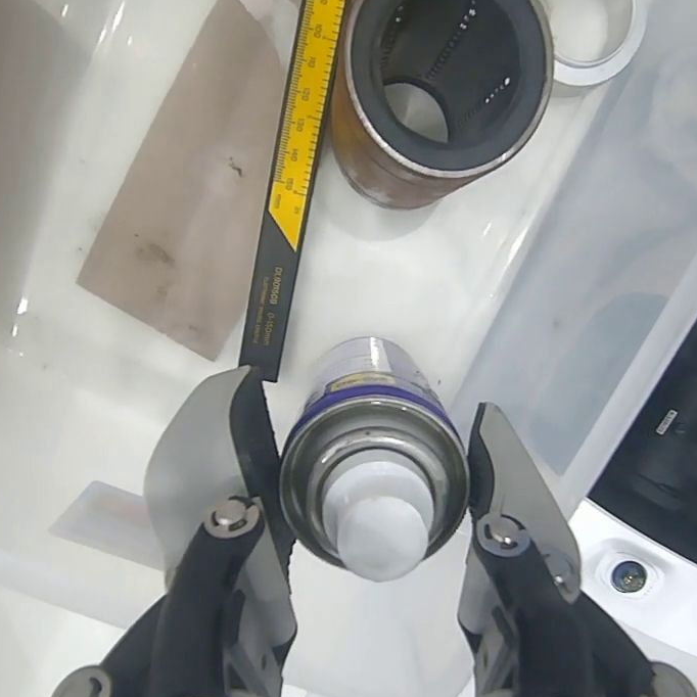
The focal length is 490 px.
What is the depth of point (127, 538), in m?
0.137
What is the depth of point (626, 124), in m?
0.167
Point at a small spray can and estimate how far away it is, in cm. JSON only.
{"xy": [376, 474], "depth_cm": 10.3}
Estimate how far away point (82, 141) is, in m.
0.172
